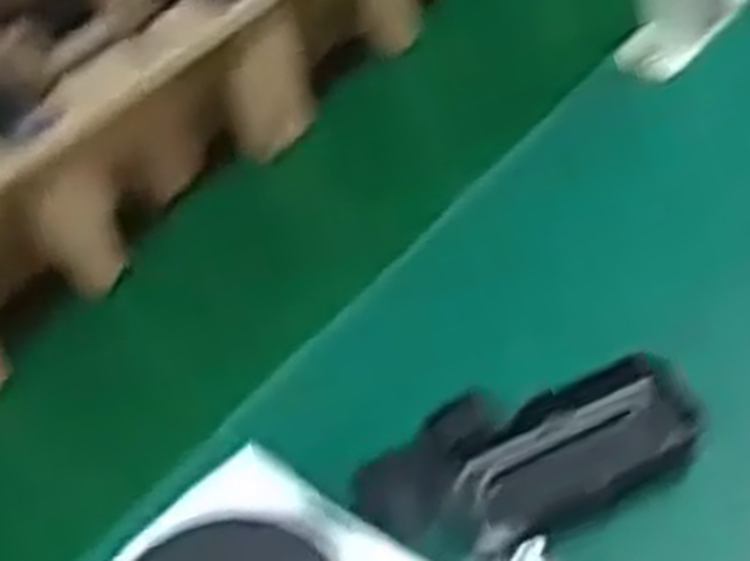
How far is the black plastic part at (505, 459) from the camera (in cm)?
57.8
